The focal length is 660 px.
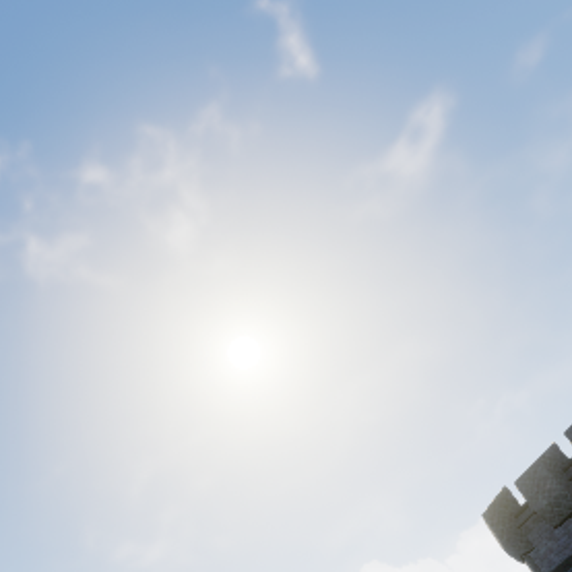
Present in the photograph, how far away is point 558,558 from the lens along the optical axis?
69.6 ft

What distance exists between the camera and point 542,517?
21.3 m

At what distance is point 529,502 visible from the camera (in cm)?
2162

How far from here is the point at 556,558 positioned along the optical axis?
21268 millimetres
